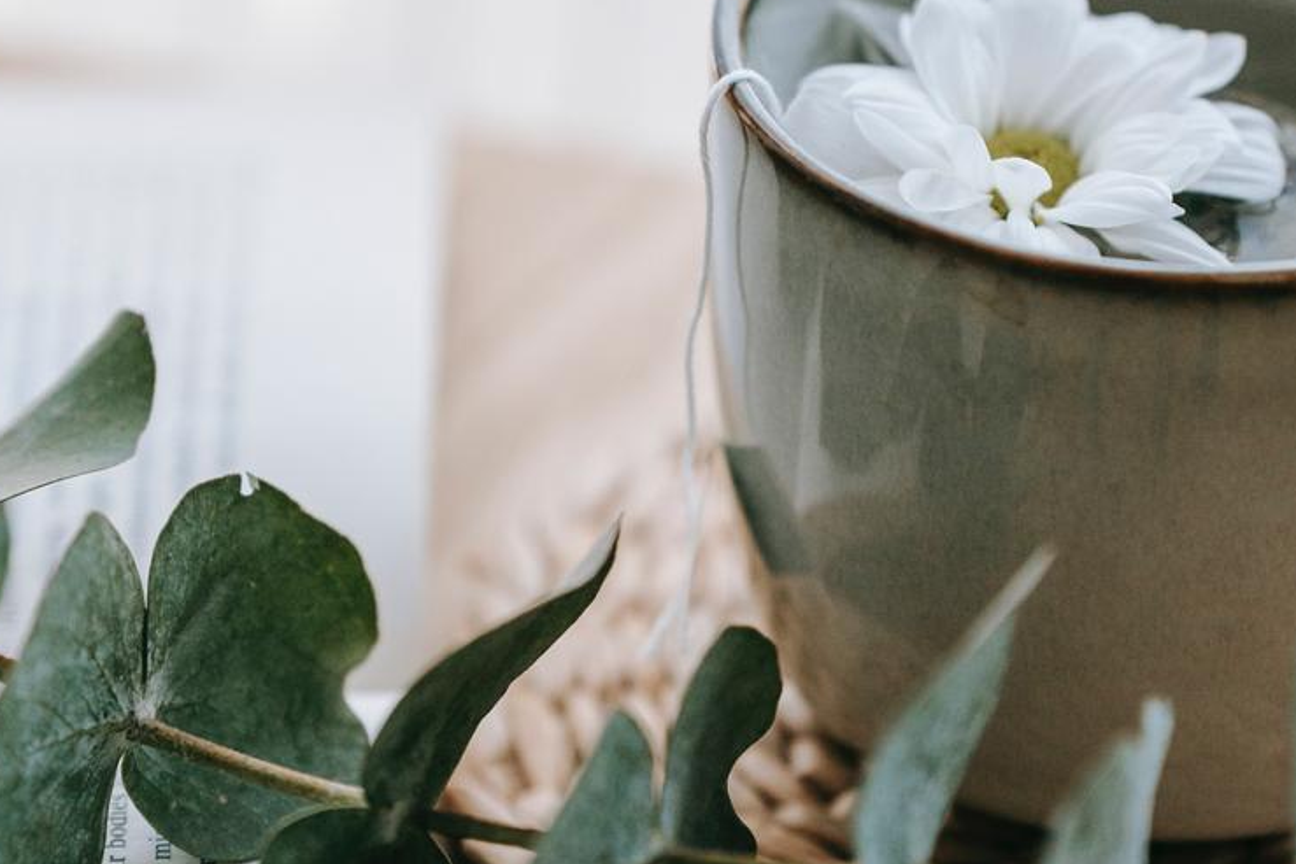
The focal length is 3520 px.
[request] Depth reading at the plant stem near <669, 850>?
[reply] approx. 31.4 centimetres
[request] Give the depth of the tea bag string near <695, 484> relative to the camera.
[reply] approx. 40.9 centimetres
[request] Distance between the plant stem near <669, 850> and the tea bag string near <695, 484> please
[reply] approx. 10.1 centimetres
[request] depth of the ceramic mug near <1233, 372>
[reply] approx. 31.8 centimetres
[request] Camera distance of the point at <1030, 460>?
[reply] approx. 32.7 centimetres
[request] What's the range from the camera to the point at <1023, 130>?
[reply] approx. 35.7 centimetres
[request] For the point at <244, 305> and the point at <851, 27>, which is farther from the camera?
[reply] the point at <244, 305>
